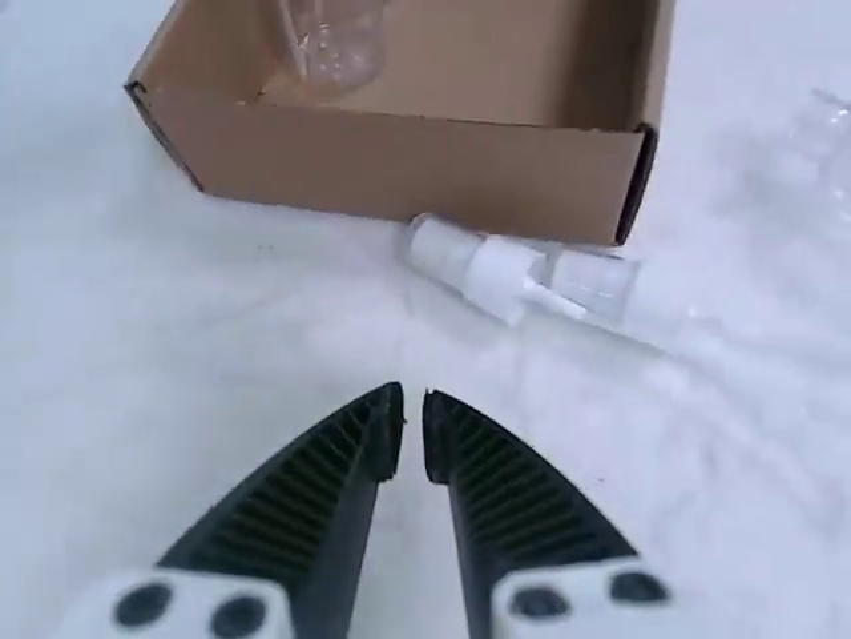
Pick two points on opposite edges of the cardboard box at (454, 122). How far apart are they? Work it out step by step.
Actual span ≈ 15.6 cm
Opposite edges: (146, 122), (658, 122)
Span in pixels = 658 − 146 = 512 px
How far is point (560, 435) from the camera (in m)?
0.176
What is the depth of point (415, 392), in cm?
18.5
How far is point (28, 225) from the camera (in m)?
0.230
